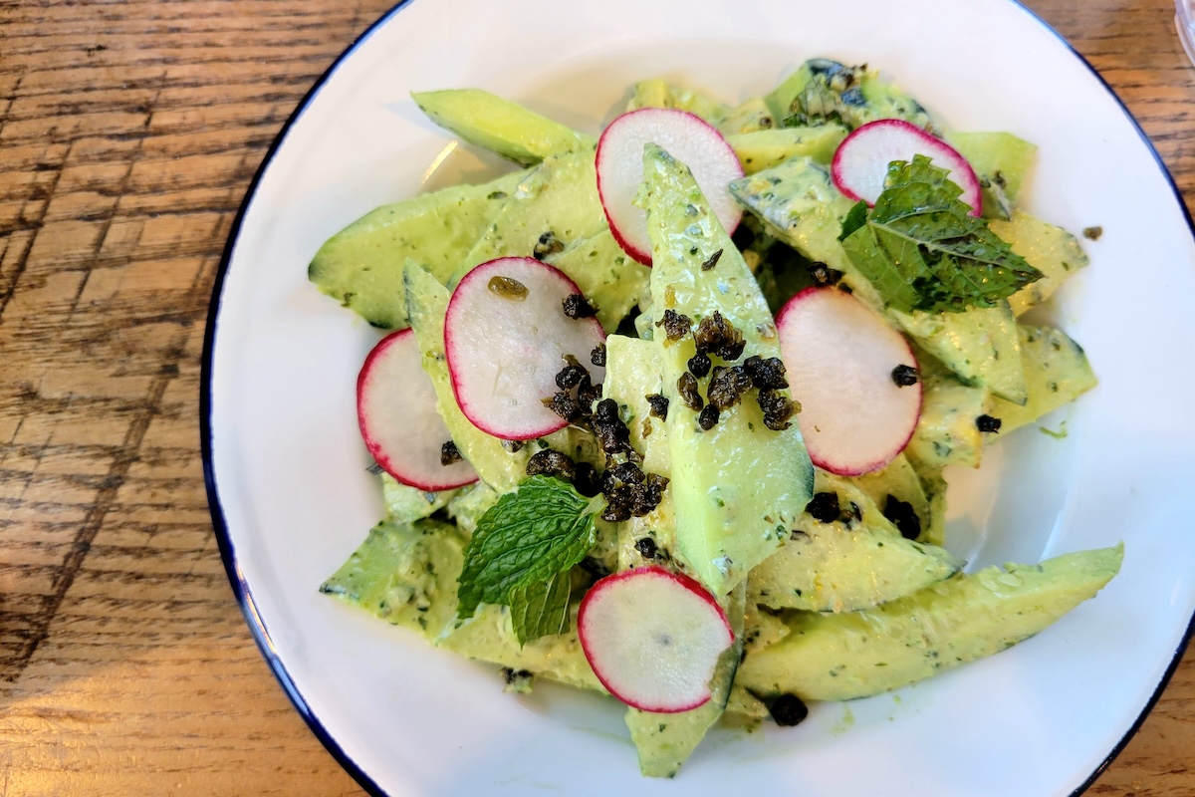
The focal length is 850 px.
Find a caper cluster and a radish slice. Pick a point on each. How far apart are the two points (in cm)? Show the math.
Caper cluster: pixel (610, 441), depth ≈ 17.3 cm
Radish slice: pixel (847, 382), depth ≈ 18.8 cm
Difference across the image ≈ 5.4 cm
Depth difference = 18.8 − 17.3 = 1.5 cm
Total distance = √(difference across the image² + depth difference²) = √(5.4² + 1.5²) = 5.6 cm
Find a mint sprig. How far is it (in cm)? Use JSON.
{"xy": [931, 246], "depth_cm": 17.8}
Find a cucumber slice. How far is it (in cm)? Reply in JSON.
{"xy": [737, 450], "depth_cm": 16.0}
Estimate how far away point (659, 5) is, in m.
0.22
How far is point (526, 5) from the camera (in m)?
0.21
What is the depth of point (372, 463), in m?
0.20
